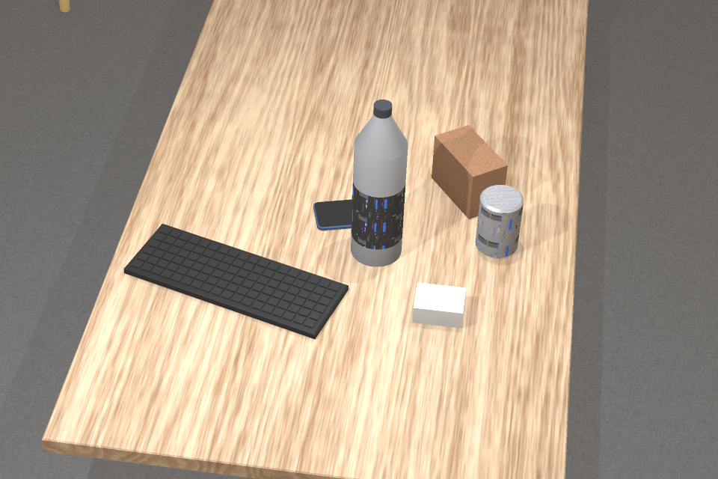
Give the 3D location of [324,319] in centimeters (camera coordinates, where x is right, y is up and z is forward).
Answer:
(-5.6, -13.0, 247.4)

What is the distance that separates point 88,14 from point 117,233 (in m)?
0.94

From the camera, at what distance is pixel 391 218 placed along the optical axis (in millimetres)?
2525

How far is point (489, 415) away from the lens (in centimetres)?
234.5

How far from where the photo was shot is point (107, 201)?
363.2 centimetres

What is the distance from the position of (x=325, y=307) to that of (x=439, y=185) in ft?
1.29

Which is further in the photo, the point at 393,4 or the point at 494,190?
the point at 393,4

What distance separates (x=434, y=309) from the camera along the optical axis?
246.6 cm

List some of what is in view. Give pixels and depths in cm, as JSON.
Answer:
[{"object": "bottle", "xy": [378, 189], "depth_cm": 247.7}, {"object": "keyboard", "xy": [237, 281], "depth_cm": 253.0}]

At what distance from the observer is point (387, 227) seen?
8.320ft

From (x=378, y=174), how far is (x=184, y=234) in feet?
1.25

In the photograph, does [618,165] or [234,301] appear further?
[618,165]

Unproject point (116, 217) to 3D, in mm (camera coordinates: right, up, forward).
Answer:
(-576, 52, 3590)

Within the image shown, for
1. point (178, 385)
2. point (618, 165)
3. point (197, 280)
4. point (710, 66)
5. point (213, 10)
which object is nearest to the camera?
point (178, 385)

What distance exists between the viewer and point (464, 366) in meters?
2.42

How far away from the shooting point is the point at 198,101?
115.36 inches

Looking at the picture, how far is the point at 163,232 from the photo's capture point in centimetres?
261.6

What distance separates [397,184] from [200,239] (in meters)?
0.37
